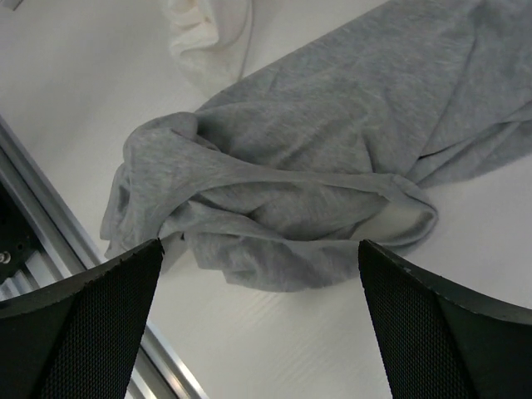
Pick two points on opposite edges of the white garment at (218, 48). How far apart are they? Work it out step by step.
True size ≈ 7.6 cm
Edge pixels: (169, 48), (247, 48)
Size in pixels = 247 - 169 = 78 px
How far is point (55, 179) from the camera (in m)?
0.364
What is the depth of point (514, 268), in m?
0.235
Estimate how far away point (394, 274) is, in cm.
11.1
